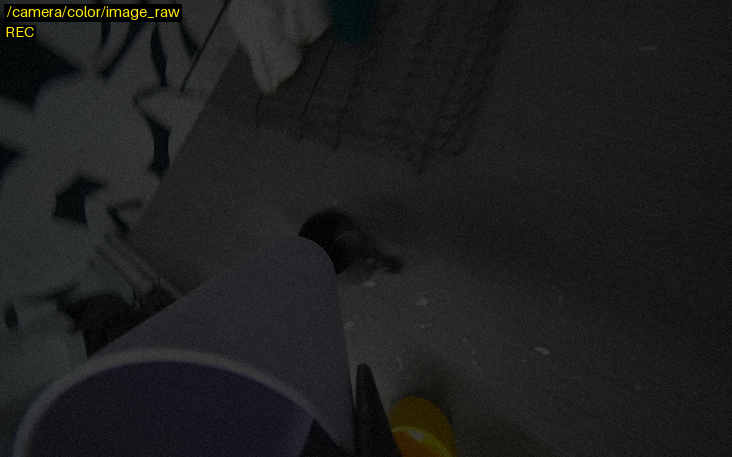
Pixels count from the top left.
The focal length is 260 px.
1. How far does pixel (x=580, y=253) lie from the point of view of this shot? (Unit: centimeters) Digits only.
29.9
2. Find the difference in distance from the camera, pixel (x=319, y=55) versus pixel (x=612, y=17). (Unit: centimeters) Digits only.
14.4
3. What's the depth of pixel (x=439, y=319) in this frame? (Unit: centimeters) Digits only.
32.9
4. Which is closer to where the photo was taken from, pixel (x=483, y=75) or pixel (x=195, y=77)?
pixel (x=483, y=75)
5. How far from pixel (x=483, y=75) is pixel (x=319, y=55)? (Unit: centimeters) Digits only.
30.1
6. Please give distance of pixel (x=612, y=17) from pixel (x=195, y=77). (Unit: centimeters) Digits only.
74.5
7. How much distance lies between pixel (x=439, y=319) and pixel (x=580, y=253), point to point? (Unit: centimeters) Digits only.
17.8
